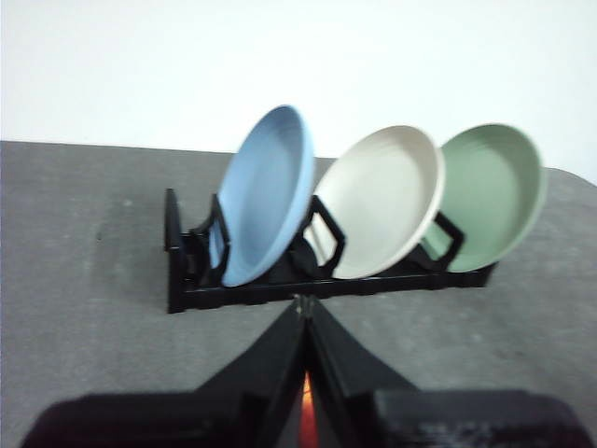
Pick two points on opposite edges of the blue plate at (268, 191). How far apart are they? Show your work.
Real size ≈ 18.8 cm
Edges: (223, 286), (301, 115)
Size in pixels = √((301 - 223)² + (286 - 115)²) = 188 px
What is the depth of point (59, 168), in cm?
62.3
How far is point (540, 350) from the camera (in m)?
0.477
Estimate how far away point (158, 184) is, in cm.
63.9
